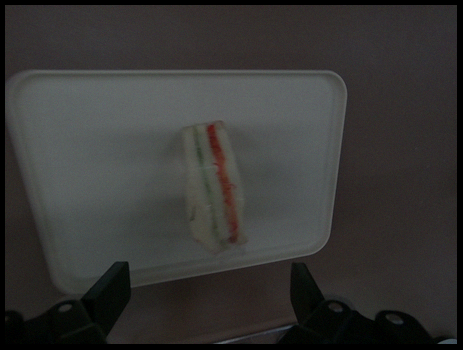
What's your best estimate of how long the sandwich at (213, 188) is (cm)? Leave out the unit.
15.1
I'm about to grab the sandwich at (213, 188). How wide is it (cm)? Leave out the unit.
6.6
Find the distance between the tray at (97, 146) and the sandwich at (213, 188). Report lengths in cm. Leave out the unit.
13.9
